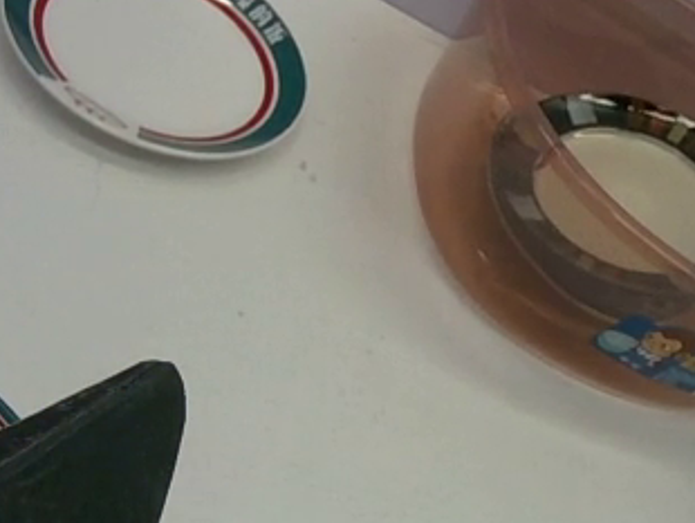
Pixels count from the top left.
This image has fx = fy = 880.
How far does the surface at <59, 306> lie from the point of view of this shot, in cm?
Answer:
47.8 cm.
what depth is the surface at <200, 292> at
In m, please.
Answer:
0.520 m.
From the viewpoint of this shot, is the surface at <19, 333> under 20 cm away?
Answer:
No.
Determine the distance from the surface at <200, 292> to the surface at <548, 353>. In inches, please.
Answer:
9.6 in.
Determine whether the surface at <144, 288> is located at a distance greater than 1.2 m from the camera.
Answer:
No.
